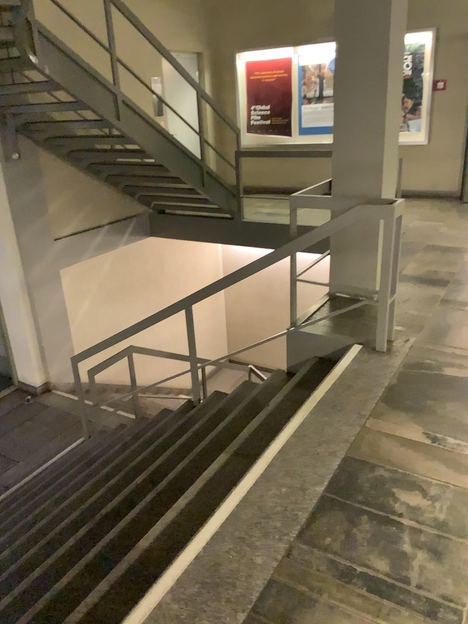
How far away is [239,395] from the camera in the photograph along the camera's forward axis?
141 inches

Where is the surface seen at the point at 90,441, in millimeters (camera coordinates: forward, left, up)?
(4895, 1350, -1287)

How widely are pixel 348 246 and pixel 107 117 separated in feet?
8.37

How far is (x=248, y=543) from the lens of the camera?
1851 mm

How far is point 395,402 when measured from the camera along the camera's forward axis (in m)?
2.66

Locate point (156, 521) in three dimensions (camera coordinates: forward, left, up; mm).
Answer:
(2238, 333, -936)

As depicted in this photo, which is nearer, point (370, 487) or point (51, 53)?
point (370, 487)

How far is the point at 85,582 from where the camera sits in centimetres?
209

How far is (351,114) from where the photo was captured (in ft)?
11.6

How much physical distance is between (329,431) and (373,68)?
243cm

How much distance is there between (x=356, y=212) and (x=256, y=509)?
184cm

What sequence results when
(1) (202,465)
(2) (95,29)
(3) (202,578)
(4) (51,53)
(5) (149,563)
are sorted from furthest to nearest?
(2) (95,29), (4) (51,53), (1) (202,465), (5) (149,563), (3) (202,578)

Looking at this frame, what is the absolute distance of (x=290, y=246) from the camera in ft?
11.2

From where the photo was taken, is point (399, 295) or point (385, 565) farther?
point (399, 295)

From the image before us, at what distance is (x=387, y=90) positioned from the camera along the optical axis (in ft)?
11.6

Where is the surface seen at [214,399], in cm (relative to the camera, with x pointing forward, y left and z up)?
(380, 14, -69)

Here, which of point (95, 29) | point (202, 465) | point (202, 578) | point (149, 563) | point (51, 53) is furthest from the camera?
point (95, 29)

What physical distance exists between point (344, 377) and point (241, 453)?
2.49 ft

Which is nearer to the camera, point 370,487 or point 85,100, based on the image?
point 370,487

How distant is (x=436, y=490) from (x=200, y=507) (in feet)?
3.19

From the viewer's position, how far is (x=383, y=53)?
3408mm

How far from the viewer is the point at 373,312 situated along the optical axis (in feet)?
10.8

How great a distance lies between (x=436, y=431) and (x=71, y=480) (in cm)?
263
